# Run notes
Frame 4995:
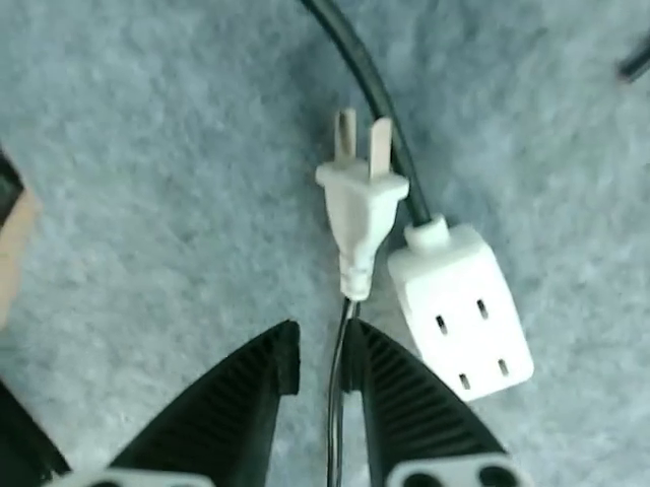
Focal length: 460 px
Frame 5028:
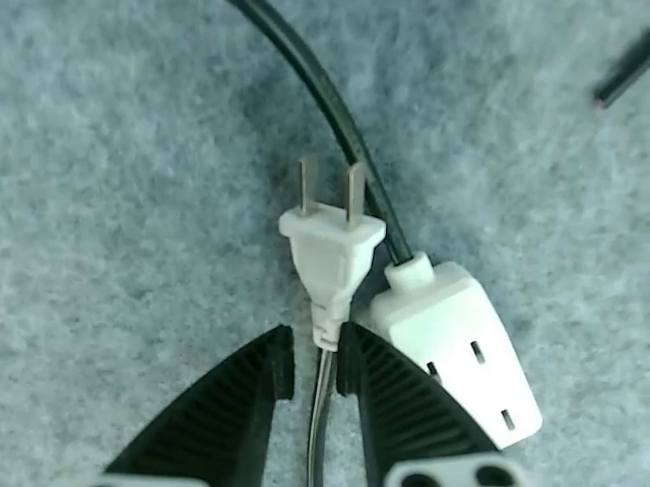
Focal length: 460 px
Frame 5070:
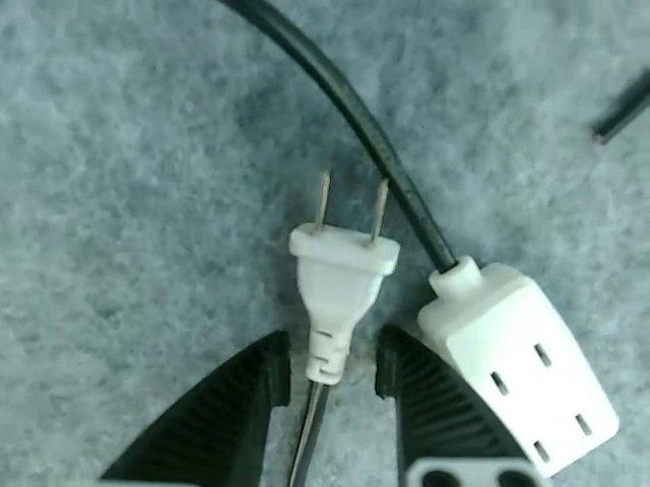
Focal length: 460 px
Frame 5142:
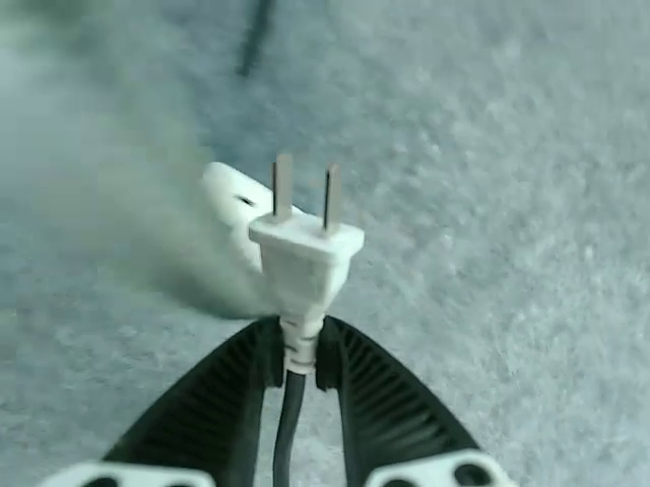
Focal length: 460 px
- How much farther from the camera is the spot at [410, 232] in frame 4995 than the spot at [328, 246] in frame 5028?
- 0.028 m
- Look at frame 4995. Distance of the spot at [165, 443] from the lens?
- 0.083 m
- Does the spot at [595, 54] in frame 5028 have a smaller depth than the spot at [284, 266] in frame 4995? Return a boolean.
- true
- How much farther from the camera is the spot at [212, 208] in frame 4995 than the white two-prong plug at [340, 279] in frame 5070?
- 0.035 m
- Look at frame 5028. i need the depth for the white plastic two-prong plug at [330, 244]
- 0.099 m
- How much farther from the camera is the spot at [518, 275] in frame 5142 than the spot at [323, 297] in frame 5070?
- 0.116 m
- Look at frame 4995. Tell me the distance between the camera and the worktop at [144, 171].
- 0.127 m
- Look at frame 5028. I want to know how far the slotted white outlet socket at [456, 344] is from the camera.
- 0.112 m
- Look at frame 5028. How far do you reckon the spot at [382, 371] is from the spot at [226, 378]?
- 0.034 m
